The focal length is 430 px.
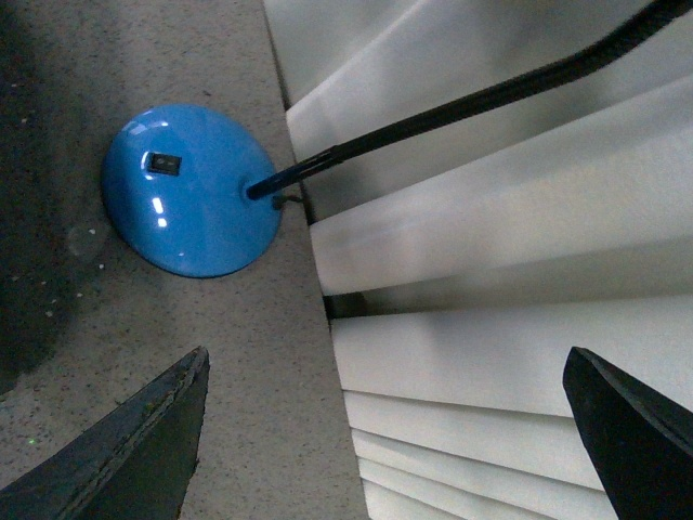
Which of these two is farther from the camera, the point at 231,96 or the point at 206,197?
the point at 231,96

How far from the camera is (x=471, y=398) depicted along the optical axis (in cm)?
27.9

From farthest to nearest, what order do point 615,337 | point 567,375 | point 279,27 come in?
1. point 279,27
2. point 615,337
3. point 567,375

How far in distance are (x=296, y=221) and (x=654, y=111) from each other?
28.6 cm

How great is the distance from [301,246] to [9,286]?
0.220m

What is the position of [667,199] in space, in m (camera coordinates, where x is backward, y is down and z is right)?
(-0.189, -0.029, 0.142)

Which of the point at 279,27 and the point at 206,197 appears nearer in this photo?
the point at 206,197

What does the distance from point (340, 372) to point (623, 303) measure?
24.7cm

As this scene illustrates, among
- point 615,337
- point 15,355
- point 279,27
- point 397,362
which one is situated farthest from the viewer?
point 279,27

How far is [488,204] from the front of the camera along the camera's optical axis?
254 mm

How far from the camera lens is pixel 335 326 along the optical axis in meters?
0.421

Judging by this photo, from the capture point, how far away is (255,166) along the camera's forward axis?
1.178 ft

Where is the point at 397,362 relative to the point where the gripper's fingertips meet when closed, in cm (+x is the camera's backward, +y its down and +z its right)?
(-23.7, 5.3, 3.2)

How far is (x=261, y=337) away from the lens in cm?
36.5

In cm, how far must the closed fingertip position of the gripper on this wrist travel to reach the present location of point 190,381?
4.2

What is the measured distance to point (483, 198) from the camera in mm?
256

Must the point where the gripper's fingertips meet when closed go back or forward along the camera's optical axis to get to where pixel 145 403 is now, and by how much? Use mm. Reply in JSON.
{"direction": "back", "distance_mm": 24}

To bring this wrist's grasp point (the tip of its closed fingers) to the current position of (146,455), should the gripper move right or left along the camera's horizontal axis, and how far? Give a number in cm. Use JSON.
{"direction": "left", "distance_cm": 4.2}

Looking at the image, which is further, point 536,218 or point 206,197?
point 206,197

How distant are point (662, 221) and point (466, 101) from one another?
0.106m

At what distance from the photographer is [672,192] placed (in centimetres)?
18.6

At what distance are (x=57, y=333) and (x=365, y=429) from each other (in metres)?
0.255

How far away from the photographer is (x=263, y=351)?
0.365m

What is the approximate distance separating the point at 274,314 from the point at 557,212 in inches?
9.46

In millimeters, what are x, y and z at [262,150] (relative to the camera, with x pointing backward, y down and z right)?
(-381, -102, -75)

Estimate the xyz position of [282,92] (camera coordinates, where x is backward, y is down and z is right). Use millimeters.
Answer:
(-436, -175, -66)

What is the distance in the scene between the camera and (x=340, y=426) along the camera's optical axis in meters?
0.401
